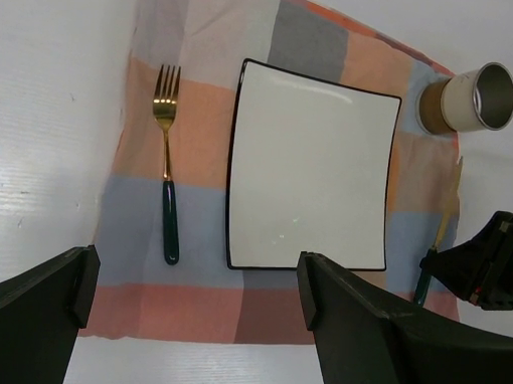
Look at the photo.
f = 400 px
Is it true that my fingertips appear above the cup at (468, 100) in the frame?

No.

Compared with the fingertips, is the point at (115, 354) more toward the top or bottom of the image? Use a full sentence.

The point at (115, 354) is closer to the bottom edge than the fingertips.

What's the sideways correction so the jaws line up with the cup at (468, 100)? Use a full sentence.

Seen from the wrist camera, the cup at (468, 100) is offset from the fingertips by 296 mm right.

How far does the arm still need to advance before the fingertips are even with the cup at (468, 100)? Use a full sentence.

Along the gripper's pointing direction, the cup at (468, 100) lies ahead of the fingertips by 304 mm.

